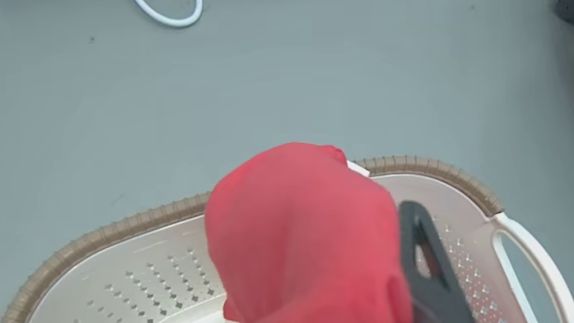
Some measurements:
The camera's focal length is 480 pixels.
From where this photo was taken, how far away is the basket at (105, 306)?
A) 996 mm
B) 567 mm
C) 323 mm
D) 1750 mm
C
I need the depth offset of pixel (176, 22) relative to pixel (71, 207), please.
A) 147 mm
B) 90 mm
B
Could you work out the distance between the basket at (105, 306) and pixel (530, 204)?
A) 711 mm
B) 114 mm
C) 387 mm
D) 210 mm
C
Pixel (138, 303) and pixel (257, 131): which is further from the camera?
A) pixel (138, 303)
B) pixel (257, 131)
B
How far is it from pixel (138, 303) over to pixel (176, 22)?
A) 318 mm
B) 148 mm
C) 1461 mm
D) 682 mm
A
